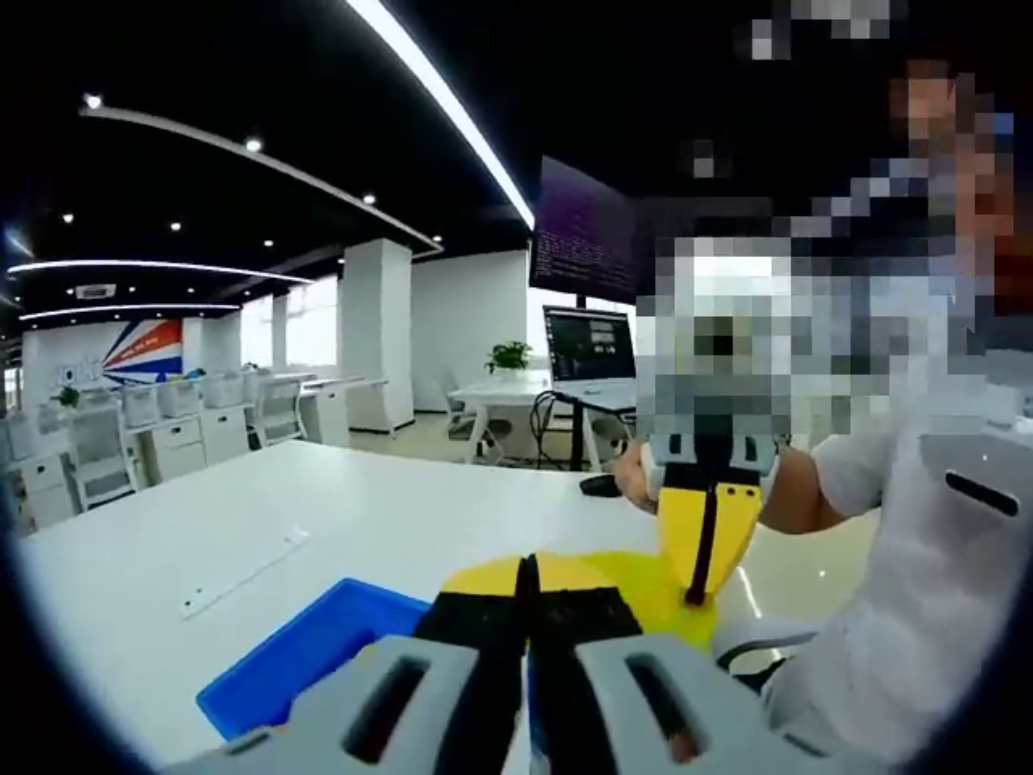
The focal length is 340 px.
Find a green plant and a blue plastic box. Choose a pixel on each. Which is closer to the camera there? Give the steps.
Green plant: pixel (510, 354), depth ≈ 280.6 cm
Blue plastic box: pixel (352, 614), depth ≈ 25.9 cm
Comparison: 25.9 < 280.6
Answer: blue plastic box
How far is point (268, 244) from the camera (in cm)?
319.7
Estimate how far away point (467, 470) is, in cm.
81.3
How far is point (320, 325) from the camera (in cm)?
473.2
